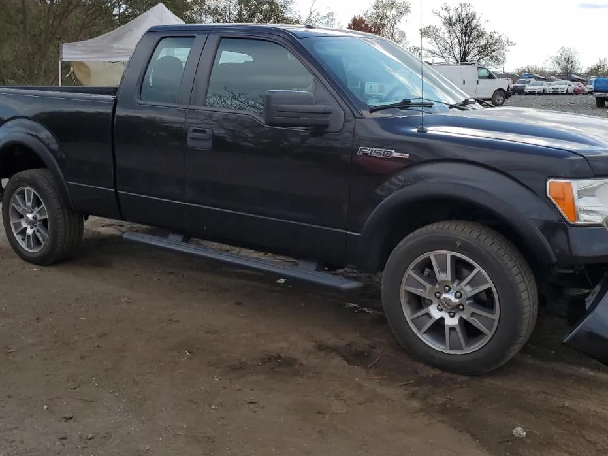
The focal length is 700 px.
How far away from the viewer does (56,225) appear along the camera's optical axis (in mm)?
5682

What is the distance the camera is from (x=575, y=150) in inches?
134

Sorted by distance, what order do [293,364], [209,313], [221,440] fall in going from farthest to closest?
1. [209,313]
2. [293,364]
3. [221,440]

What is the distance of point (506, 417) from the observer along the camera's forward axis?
133 inches

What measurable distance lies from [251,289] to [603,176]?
2.79 meters

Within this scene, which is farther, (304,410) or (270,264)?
(270,264)

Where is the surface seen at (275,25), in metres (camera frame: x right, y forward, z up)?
(-0.19, 4.67, 1.38)

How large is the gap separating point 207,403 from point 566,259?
1.93m

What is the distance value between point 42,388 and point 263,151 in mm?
1838

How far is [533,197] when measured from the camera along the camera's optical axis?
3443 mm

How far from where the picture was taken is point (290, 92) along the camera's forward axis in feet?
12.9

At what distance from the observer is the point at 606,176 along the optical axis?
11.2 feet

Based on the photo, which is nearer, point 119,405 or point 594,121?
point 119,405

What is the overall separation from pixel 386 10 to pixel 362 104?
5547 centimetres

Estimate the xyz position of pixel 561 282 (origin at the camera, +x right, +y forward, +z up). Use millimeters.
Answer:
(1377, 3675, -291)

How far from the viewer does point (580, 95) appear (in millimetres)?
54992

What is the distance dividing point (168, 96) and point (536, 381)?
3.05 meters

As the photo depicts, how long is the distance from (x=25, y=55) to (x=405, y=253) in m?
16.7

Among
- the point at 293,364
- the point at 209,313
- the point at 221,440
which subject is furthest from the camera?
the point at 209,313

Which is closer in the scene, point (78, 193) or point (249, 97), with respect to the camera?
point (249, 97)

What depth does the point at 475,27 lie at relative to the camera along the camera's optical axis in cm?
6778

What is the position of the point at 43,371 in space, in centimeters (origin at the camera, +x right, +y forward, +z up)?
(-145, 397, -80)

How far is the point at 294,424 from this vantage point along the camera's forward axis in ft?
11.0
